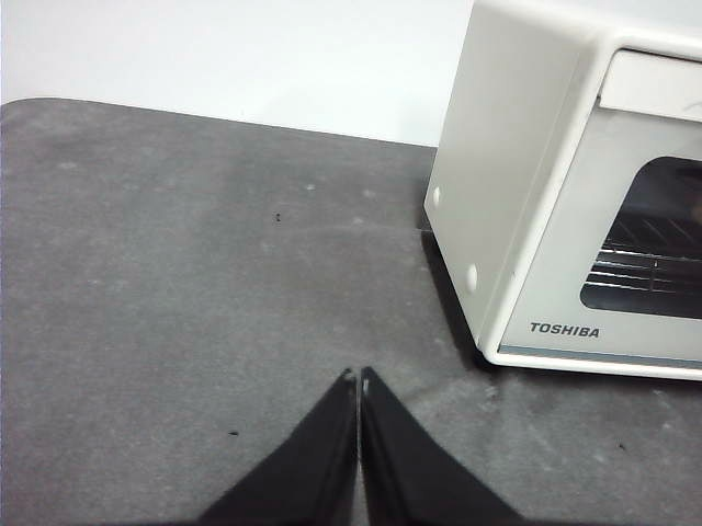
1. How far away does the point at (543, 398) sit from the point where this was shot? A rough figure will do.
Approximately 12 inches.
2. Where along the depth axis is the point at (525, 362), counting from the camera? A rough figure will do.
Approximately 11 inches.
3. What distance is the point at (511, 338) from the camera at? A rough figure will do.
Approximately 11 inches.
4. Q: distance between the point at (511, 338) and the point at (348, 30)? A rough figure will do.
Approximately 19 inches.
